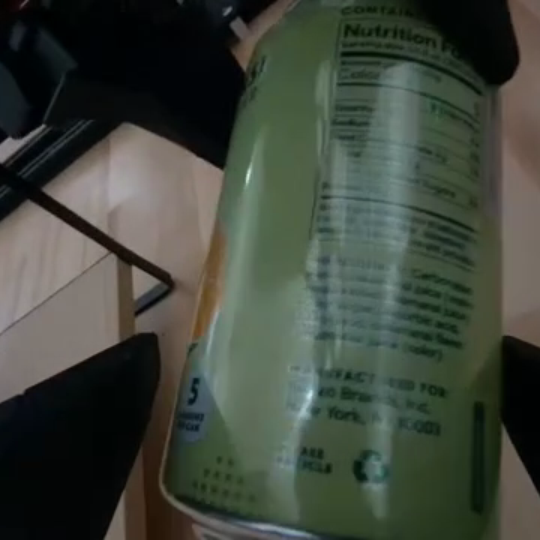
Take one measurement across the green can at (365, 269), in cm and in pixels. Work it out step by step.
Physical size ≈ 5.9 cm
Opposite edges: (206, 264), (500, 274)
Apparent size = √((500 - 206)² + (274 - 264)²) = 294 px
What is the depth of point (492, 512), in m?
0.083
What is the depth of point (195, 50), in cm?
15.5
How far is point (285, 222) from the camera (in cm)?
9.0
